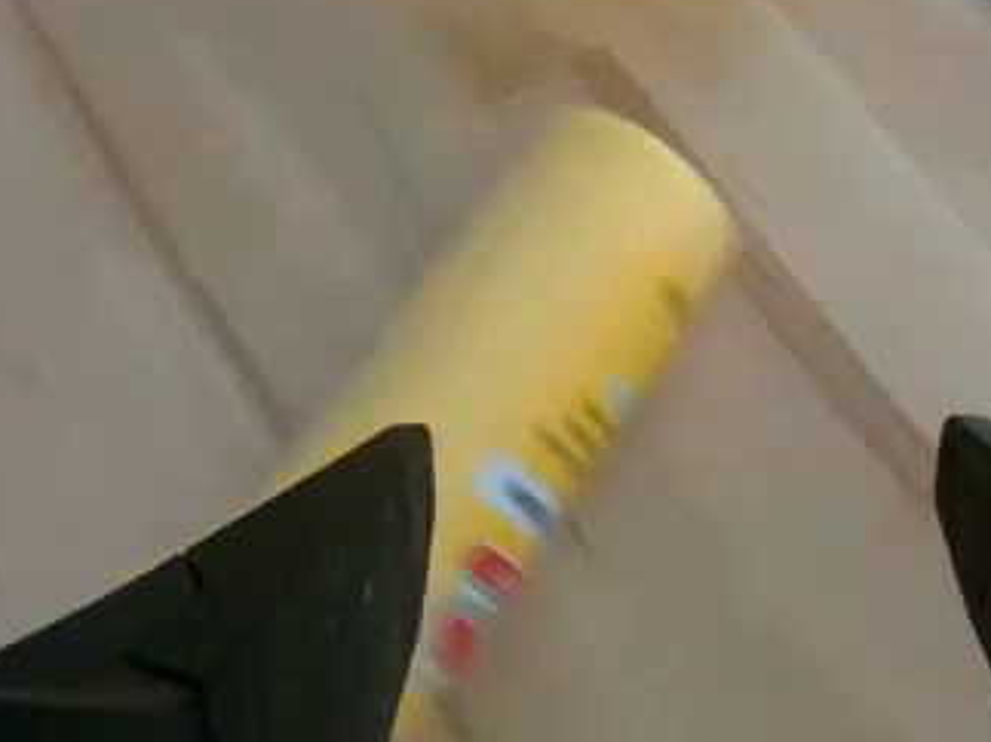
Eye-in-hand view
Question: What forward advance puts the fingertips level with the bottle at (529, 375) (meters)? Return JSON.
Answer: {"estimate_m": 0.072}

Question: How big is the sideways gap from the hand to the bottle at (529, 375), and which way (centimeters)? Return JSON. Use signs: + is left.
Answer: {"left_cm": 2.6}

